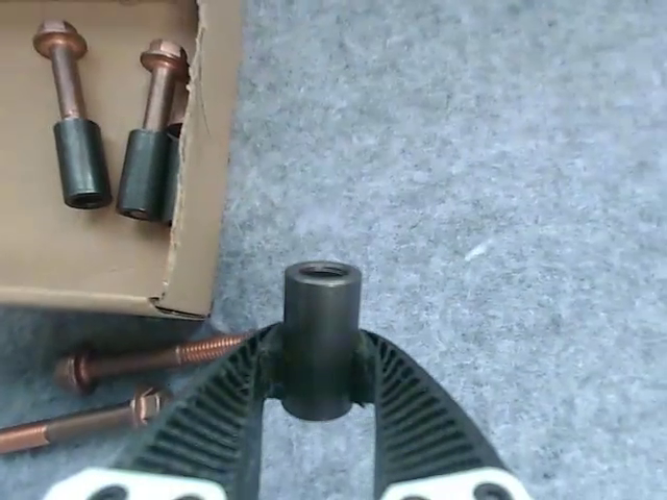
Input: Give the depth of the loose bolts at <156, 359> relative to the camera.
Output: It's 7.1 inches away.
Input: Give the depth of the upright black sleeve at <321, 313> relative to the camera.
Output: It's 4.2 inches away.
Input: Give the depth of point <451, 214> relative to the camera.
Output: It's 7.6 inches away.
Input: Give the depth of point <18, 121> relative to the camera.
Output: It's 8.3 inches away.
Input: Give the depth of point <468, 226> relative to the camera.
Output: It's 7.6 inches away.
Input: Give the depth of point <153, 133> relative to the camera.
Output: It's 7.4 inches away.
